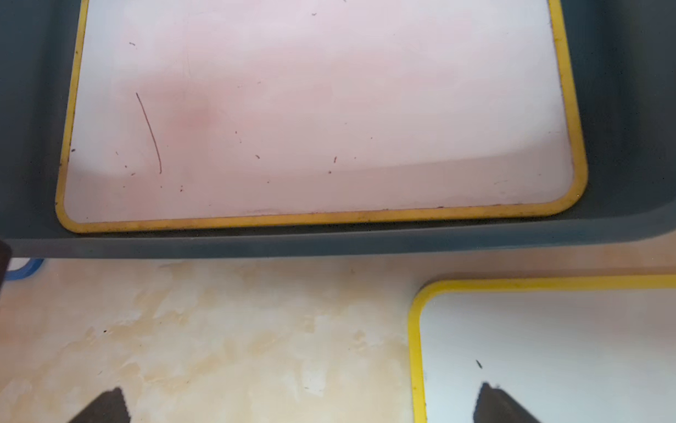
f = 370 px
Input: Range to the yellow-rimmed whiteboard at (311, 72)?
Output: 0.226 meters
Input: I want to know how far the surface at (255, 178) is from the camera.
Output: 0.217 meters
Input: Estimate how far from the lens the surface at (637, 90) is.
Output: 0.197 meters
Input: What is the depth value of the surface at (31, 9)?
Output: 0.231 meters
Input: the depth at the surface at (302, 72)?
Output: 0.226 meters
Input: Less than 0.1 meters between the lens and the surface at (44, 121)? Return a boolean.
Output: false
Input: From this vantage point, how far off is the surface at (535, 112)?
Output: 0.213 meters
